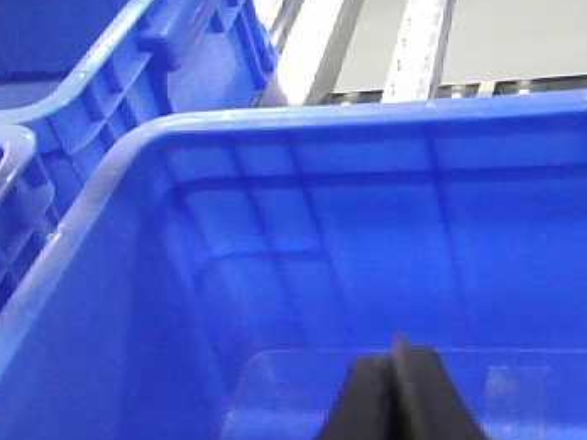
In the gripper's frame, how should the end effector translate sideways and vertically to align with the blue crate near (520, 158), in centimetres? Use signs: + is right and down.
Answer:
[5.9, 4.1]
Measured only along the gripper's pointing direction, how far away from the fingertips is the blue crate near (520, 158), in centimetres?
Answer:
23.8
